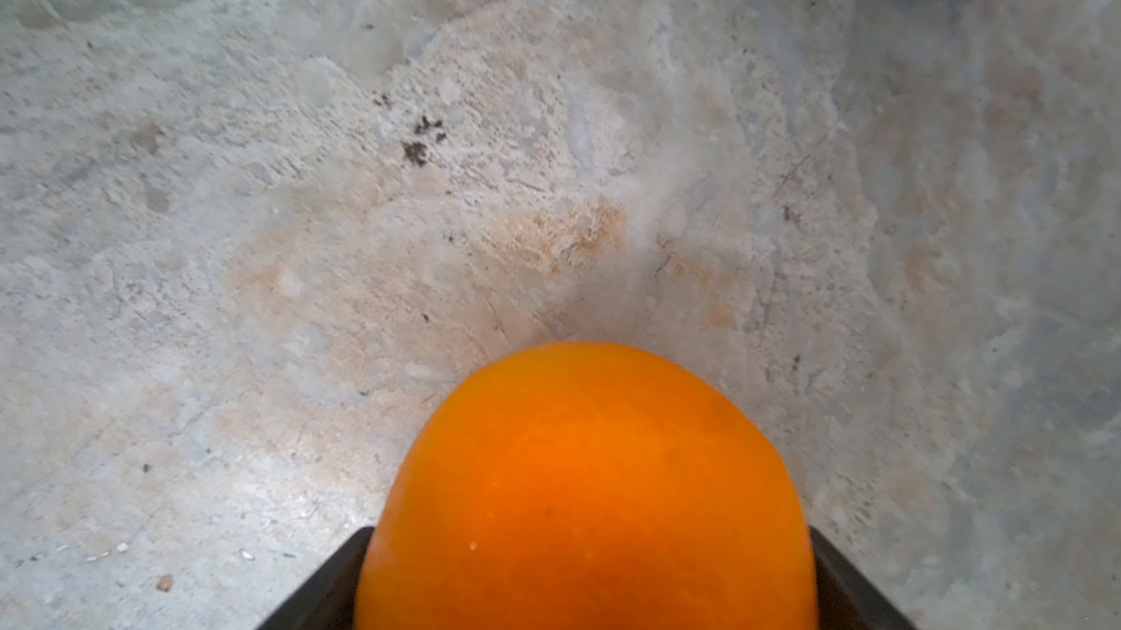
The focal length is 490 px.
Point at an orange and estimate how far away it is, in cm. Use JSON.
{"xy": [593, 537], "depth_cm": 6.5}
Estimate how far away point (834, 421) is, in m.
0.120
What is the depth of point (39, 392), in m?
0.114
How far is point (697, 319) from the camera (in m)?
0.119
